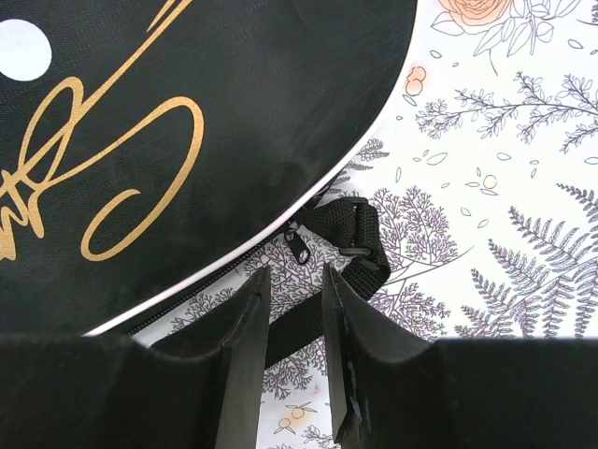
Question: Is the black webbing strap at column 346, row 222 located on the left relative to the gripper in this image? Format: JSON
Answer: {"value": false}

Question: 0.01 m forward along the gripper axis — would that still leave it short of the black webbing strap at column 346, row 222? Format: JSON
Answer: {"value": true}

